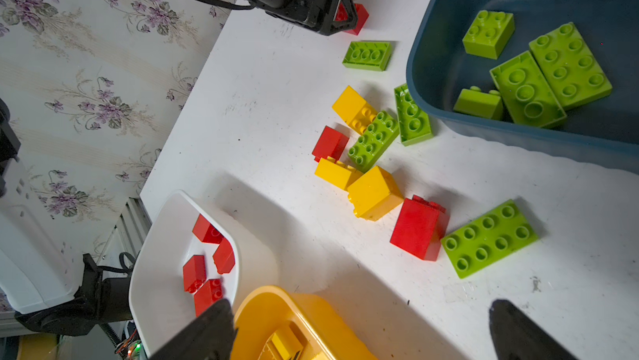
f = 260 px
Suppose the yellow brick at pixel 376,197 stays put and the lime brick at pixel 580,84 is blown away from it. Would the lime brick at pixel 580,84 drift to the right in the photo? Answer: Yes
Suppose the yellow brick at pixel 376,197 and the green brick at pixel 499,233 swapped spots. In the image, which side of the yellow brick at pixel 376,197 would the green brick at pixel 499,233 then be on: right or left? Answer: Left
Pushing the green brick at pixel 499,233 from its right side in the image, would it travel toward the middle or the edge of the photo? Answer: The middle
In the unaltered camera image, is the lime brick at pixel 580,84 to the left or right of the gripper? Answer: Right
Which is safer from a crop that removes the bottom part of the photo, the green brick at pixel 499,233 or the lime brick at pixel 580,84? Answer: The lime brick
